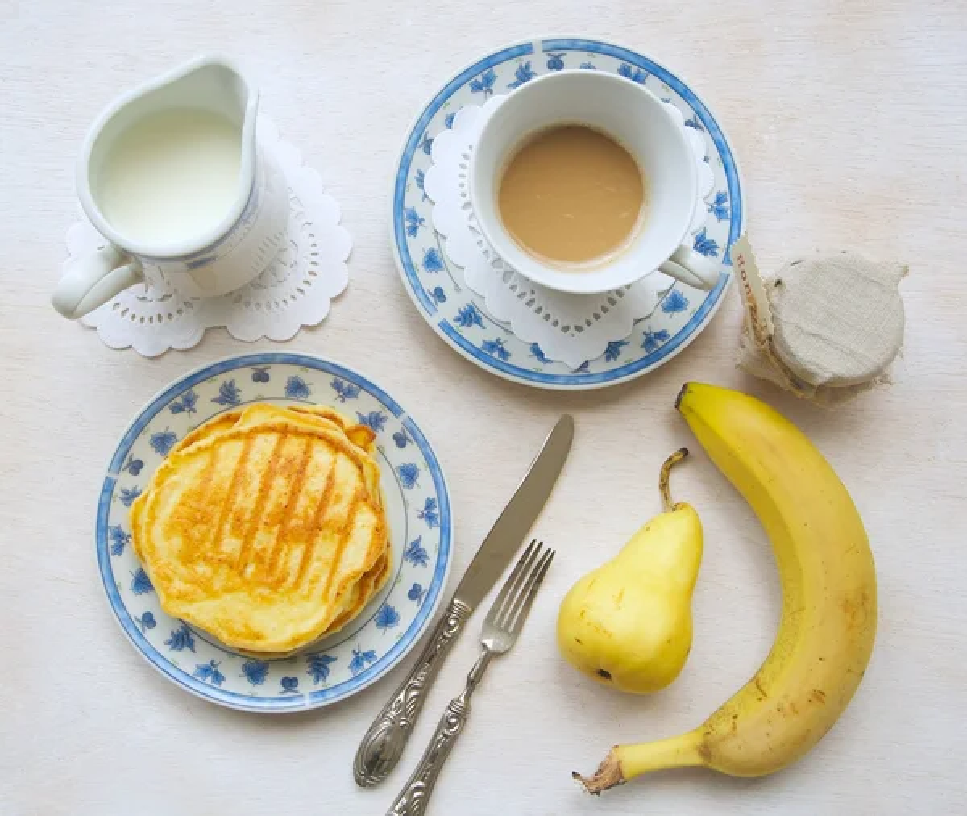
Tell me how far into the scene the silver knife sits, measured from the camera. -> ~720 millimetres
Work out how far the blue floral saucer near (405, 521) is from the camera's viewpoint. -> ~715 millimetres
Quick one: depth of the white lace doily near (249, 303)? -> ~720 millimetres
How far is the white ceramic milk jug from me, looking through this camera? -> ~668 millimetres
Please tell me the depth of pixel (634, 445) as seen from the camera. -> ~733 millimetres
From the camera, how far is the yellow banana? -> ~703 millimetres
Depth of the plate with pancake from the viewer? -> ~692 millimetres
